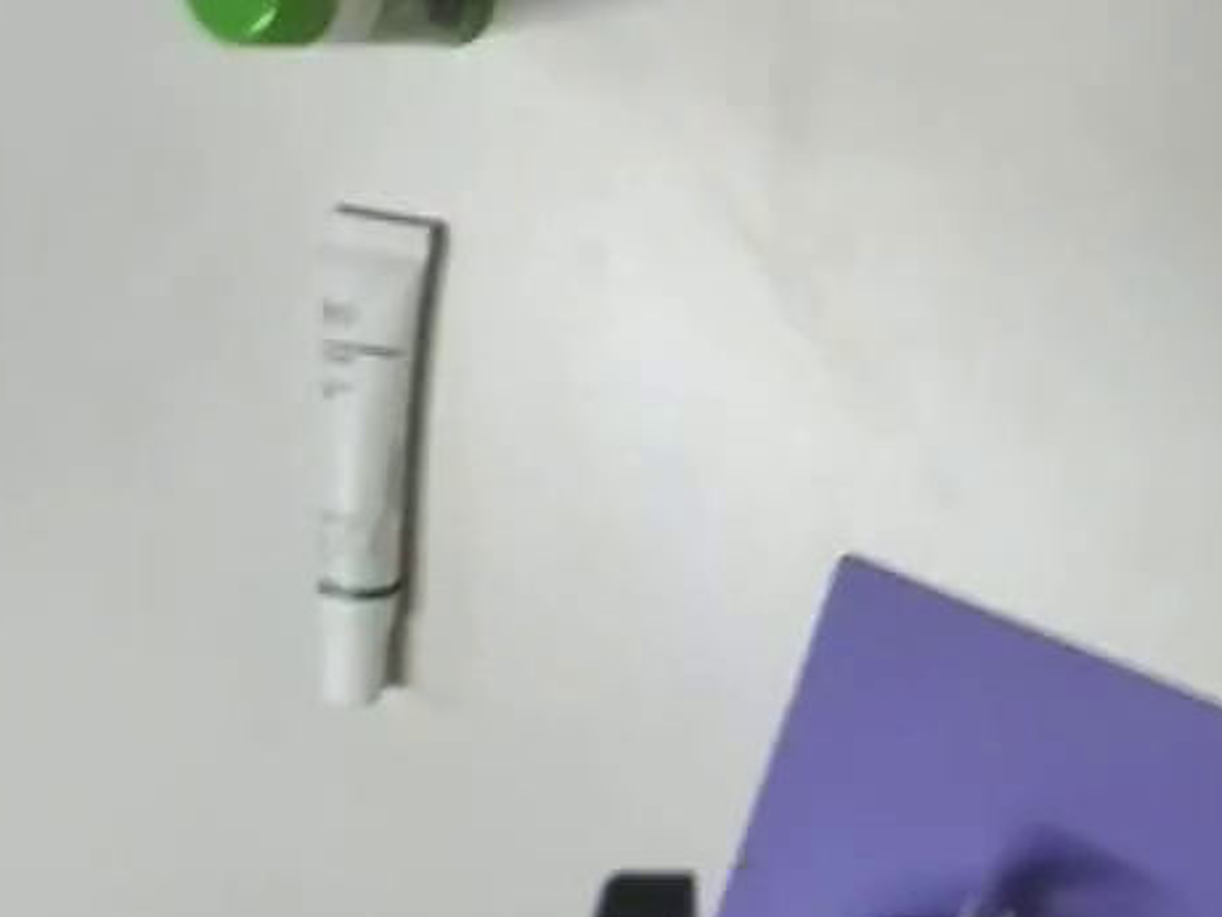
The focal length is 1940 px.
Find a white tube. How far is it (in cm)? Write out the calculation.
Pixel: (377, 247)
Edges: (333, 704), (382, 216)
Span in pixels = sqrt((382 - 333)^2 + (704 - 216)^2) = 490 px
True span ≈ 14.3 cm
Distance = focal length * true span / span in pixels = 1940 * 14.3 / 490 = 56.6 cm
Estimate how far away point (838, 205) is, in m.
0.51
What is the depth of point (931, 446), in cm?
52.8
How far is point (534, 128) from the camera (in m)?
0.53
